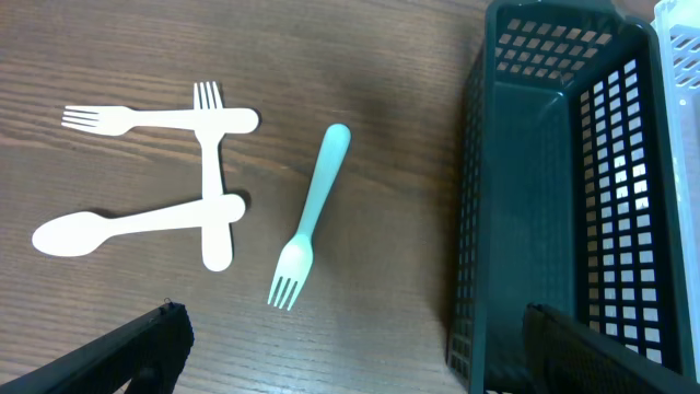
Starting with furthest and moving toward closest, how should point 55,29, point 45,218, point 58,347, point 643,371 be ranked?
point 55,29, point 45,218, point 58,347, point 643,371

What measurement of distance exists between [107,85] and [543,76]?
393 mm

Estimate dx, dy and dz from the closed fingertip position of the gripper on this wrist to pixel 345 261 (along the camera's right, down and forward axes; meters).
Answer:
(-0.005, 0.018, 0.193)

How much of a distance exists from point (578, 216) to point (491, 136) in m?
0.136

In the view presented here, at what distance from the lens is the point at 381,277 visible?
28.7 cm

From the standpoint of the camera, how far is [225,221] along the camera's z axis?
10.99 inches

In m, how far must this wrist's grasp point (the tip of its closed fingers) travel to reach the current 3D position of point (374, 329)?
0.194

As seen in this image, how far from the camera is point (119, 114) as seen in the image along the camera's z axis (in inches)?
11.93

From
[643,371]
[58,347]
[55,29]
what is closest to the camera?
[643,371]

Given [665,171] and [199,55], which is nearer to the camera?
[665,171]

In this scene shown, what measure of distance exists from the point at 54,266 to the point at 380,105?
0.296m

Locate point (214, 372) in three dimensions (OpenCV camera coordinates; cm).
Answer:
(-10.2, 12.9, 26.1)

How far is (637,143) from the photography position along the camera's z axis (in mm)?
253

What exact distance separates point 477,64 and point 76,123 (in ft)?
1.127

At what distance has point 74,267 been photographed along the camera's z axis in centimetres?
27.3

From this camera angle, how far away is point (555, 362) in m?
0.079

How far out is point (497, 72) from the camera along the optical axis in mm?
325

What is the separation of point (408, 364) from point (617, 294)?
15.8cm

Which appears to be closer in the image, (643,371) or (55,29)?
(643,371)

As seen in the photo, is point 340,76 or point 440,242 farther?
point 340,76

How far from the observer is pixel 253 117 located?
12.04 inches

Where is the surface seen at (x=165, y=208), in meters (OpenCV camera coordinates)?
(-0.153, 0.009, 0.289)

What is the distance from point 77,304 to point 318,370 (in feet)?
0.623

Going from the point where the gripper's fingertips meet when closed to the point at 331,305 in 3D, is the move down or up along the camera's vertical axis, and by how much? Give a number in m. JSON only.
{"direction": "down", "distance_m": 0.051}

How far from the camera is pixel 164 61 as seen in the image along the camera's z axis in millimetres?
323

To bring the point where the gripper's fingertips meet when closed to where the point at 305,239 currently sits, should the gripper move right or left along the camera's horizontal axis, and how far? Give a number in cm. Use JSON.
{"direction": "left", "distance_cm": 3.6}

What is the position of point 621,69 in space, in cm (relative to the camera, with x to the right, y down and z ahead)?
(21.5, -10.2, 28.0)
